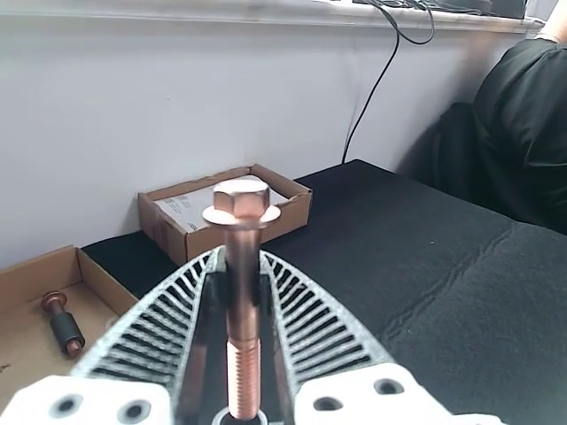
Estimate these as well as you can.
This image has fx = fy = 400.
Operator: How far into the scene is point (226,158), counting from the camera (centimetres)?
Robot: Roughly 55.9 cm from the viewpoint.
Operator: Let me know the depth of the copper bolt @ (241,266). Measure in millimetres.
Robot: 122 mm or so.
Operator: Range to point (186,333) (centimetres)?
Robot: I'd say 9.5 cm.
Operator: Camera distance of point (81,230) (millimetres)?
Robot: Around 453 mm.
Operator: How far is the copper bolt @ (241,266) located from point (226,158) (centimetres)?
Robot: Close to 45.0 cm.
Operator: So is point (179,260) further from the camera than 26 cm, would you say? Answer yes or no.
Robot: Yes.
